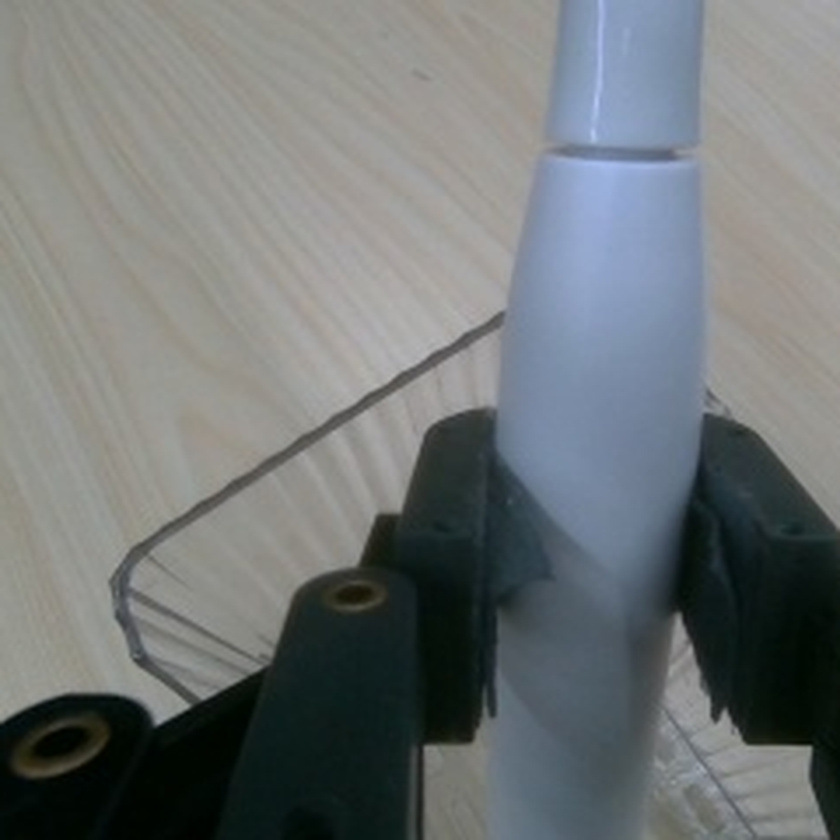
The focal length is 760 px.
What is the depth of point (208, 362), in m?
0.252
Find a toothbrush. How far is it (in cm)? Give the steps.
Pixel: (603, 404)
Endpoints: (498, 417), (701, 422)
Size in the image = √((701 - 498)² + (422 - 417)²) = 203 px
True size ≈ 2.3 cm
Depth = focal length · true size / size in the image = 760 · 2.3 / 203 = 8.6 cm
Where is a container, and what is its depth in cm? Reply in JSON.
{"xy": [225, 509], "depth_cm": 22.8}
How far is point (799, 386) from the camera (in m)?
0.250
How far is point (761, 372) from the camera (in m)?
0.253
